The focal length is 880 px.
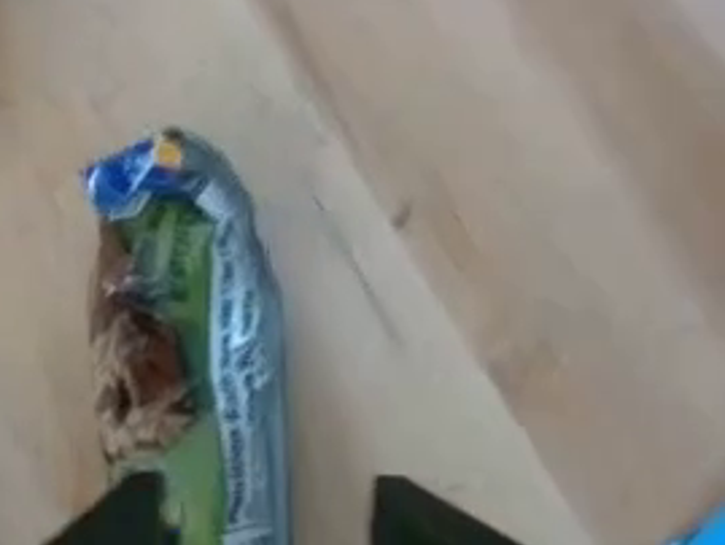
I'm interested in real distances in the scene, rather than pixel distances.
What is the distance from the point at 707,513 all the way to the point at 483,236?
6.9 cm

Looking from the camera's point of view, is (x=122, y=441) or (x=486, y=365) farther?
(x=486, y=365)

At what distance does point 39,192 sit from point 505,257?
3.78 inches

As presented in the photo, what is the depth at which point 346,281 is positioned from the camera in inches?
7.11

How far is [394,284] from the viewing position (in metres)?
0.181

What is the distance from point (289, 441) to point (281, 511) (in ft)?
0.053

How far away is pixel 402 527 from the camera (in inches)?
3.60

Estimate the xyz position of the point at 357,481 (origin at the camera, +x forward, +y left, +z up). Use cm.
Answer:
(17.4, 0.1, -4.2)

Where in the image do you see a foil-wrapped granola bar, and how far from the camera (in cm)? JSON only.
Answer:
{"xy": [208, 500], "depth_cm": 14.9}

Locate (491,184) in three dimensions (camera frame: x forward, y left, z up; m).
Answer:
(0.186, -0.025, 0.017)

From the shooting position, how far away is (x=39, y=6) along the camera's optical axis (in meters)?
0.183

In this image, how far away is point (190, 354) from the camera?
0.156 m

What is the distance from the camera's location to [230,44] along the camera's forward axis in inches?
7.33

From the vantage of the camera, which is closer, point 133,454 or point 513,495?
point 133,454

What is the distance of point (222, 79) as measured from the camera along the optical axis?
18.5 cm

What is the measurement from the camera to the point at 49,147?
0.178 meters

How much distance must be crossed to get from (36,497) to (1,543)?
0.012 m
